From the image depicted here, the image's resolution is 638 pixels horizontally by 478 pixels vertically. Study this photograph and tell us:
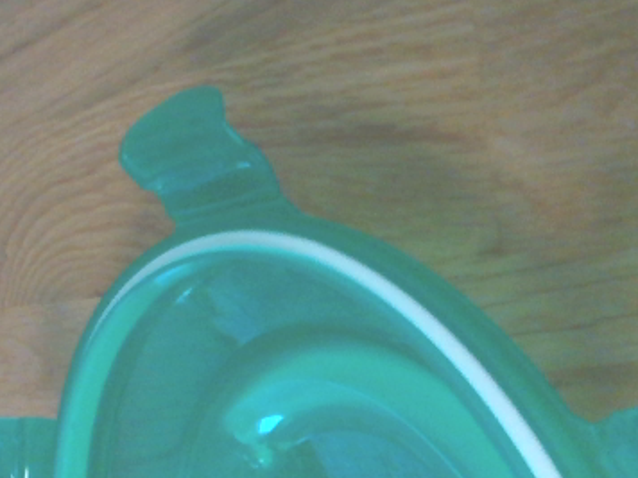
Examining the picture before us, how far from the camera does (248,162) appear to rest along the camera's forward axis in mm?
197

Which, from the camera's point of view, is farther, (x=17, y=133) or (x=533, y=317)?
(x=17, y=133)

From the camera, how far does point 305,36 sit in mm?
230

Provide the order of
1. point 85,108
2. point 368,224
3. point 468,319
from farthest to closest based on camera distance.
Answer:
point 85,108
point 368,224
point 468,319

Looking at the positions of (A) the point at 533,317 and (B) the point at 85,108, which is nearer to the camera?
(A) the point at 533,317

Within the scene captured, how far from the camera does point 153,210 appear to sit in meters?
0.270

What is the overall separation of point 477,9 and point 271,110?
0.056 metres

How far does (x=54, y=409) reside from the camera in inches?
12.11

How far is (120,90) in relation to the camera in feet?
0.902

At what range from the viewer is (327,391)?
21.8 centimetres

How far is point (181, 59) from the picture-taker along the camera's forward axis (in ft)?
0.846

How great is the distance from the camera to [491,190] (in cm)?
20.0

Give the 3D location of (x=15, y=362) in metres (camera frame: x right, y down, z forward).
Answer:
(-0.091, 0.037, 0.320)

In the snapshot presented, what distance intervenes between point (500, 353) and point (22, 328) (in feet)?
0.629

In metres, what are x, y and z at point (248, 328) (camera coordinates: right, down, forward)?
(-0.015, 0.019, 0.227)

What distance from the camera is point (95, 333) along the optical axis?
234mm

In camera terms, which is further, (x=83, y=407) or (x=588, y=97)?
(x=83, y=407)

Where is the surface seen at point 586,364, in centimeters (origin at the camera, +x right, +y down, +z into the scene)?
(4.5, 2.1, 19.0)

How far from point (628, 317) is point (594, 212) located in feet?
0.060

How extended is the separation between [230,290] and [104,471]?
2.39 inches

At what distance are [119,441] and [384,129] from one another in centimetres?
9.7

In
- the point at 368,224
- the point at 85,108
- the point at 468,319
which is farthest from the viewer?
the point at 85,108

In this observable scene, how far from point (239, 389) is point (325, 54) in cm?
7.4
